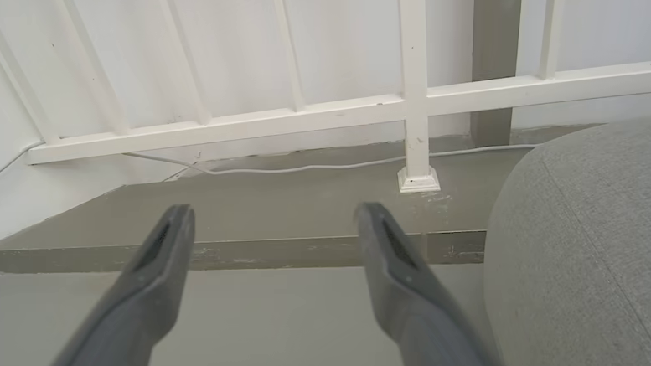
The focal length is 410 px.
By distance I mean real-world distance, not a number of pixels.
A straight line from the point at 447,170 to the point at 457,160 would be thirty-seven millimetres long.
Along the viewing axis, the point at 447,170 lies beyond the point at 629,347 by five hundred eighty-seven millimetres.
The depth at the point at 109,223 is eight hundred seventy millimetres.
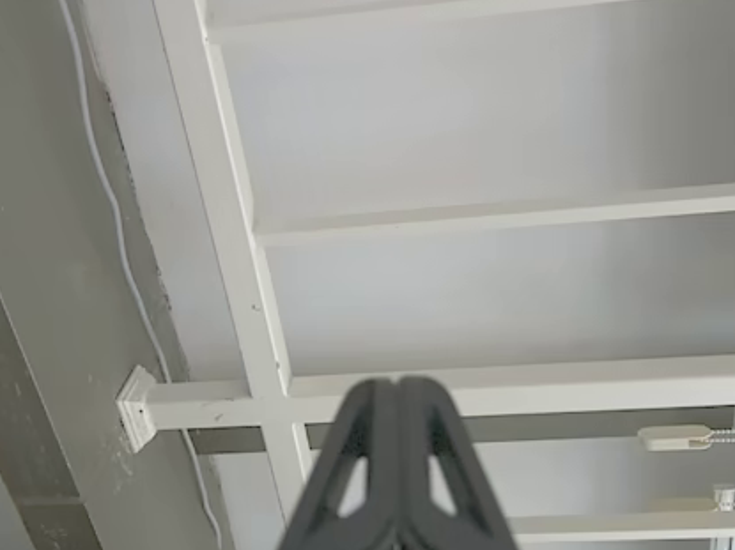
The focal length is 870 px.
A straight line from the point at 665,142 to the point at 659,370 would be two hundred eighty-seven millimetres long.
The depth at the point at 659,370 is eight hundred sixty-five millimetres.
